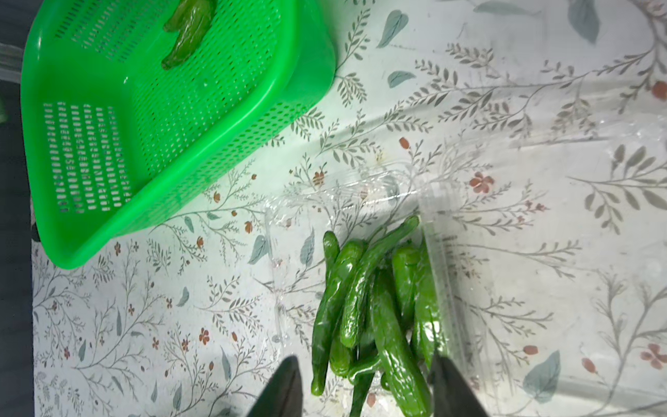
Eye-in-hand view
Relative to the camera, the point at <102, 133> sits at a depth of 45.4 cm.
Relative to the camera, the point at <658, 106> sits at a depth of 17.2 cm.
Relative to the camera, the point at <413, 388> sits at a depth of 22.5 cm.
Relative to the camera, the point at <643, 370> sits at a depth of 18.3 cm.
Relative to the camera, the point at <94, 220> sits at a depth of 40.7 cm.
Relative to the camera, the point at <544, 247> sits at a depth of 20.9 cm.
